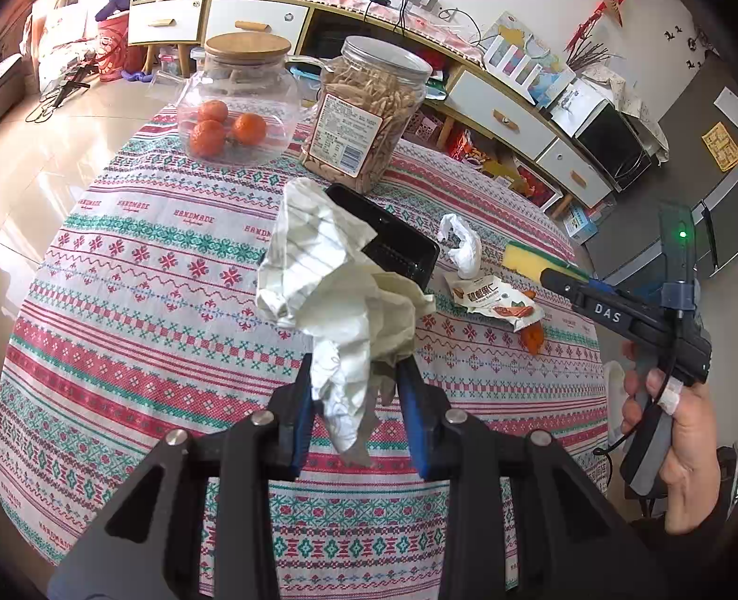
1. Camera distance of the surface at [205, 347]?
18 centimeters
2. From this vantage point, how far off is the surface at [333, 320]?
9 centimeters
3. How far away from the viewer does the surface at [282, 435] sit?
7 centimeters
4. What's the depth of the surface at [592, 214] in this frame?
118 centimeters
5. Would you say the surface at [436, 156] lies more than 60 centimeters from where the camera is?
no
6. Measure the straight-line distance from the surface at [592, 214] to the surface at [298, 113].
162 centimeters
